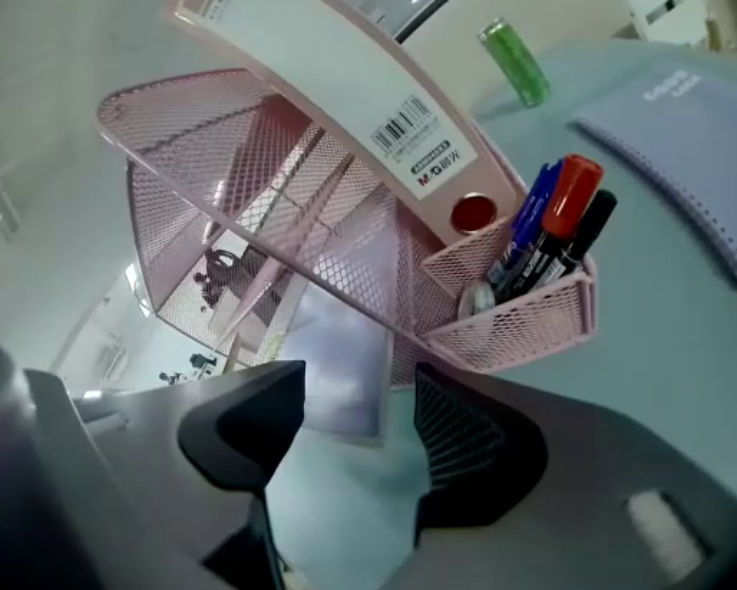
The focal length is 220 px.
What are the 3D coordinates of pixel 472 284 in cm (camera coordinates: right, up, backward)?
(7.2, 0.6, -14.2)

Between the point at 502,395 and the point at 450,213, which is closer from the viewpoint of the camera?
the point at 502,395

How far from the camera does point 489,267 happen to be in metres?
0.137

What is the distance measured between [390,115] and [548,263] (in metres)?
0.102

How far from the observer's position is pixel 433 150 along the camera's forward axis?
0.313ft

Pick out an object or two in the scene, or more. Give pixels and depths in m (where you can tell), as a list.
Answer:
- pen cup [528, 329]: 0.112 m
- notebook [334, 352]

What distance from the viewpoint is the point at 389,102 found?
0.079 metres

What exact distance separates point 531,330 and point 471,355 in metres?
0.042

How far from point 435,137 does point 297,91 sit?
7.6 cm

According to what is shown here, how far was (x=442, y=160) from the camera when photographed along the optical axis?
0.325ft

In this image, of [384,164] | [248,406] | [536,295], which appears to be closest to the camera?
[248,406]

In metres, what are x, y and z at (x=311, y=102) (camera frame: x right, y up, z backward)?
(-0.029, 0.097, -0.081)

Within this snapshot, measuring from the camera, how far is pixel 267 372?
0.077 m

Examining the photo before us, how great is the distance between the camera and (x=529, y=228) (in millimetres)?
88

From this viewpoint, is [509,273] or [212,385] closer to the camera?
[212,385]

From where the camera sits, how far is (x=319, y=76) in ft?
0.230

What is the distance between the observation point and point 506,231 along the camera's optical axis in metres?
0.116

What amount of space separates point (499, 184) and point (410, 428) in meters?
0.202
